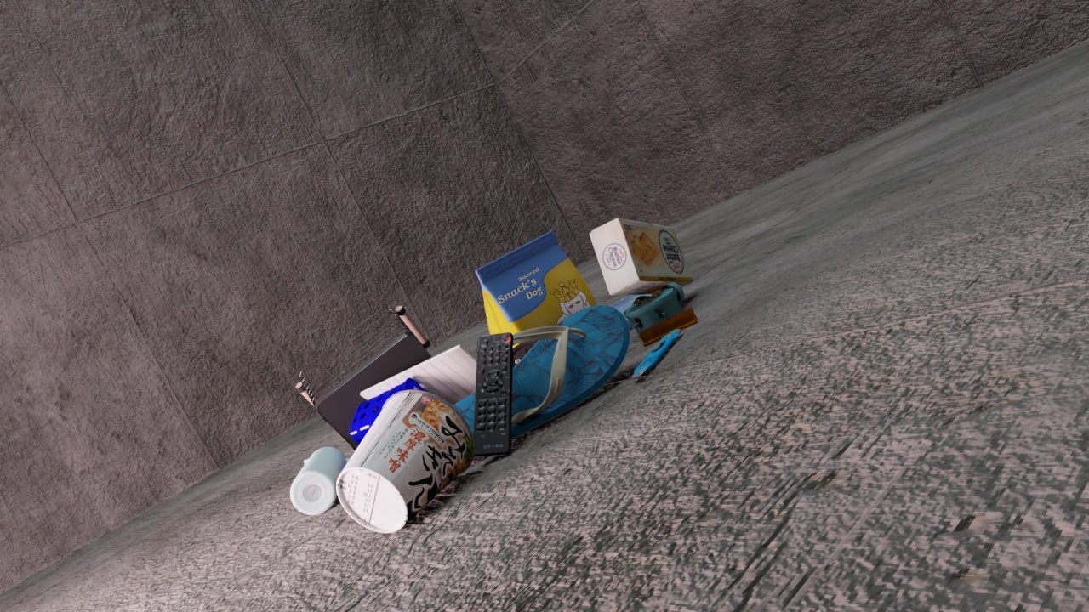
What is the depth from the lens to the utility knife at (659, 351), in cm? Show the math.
Opposite edges: (679, 329), (634, 379)
Real size across the view ≈ 8.5 cm
Apparent size = √((679 − 634)² + (379 − 329)²) = 67 px
Focal length ≈ 780 px
Depth = focal length × real size / apparent size = 780 × 8.5 / 67 = 99.0 cm
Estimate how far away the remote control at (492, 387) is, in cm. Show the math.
Opposite edges: (495, 334), (491, 455)
Real size across the view ≈ 14.5 cm
Apparent size = √((495 − 491)² + (455 − 334)²) = 121 px
Depth = focal length × real size / apparent size = 780 × 14.5 / 121 = 93.5 cm
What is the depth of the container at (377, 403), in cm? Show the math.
Opposite edges: (348, 432), (413, 379)
Real size across the view ≈ 14.0 cm
Apparent size = √((413 − 348)² + (432 − 379)²) = 84 px
Depth = focal length × real size / apparent size = 780 × 14.0 / 84 = 130.0 cm
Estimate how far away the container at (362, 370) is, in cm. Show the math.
Opposite edges: (404, 306), (317, 412)
Real size across the view ≈ 24.8 cm
Apparent size = √((404 − 317)² + (412 − 306)²) = 137 px
Depth = focal length × real size / apparent size = 780 × 24.8 / 137 = 141.2 cm
